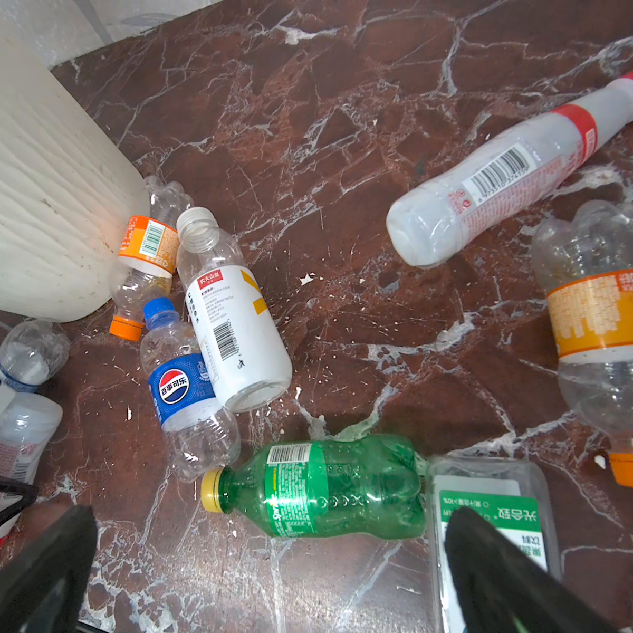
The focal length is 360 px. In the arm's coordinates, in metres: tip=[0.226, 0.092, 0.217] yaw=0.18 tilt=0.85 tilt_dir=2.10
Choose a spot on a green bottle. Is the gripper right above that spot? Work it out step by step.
Green bottle: at (325, 481)
Spot straight below the gripper: (355, 476)
Error right in the picture ≈ -0.020 m
Error up in the picture ≈ -0.003 m
Picture right, in the arm's axes = (cos(yaw), sin(yaw)) = (cos(0.18), sin(0.18)) = (0.984, 0.179)
Picture up, in the arm's axes = (-sin(yaw), cos(yaw)) = (-0.179, 0.984)
Move = error right · picture right + error up · picture up = -0.020 · (0.984, 0.179) + (-0.003) · (-0.179, 0.984) = (-0.019, -0.007) m
Target = tip + move = (0.226, 0.092) + (-0.019, -0.007) = (0.207, 0.085) m
Length of the move = √((-0.019)² + (-0.007)²) = 0.02025 m
Lined up (within 0.02 m)? 0.02025 ≥ 0.02, so no
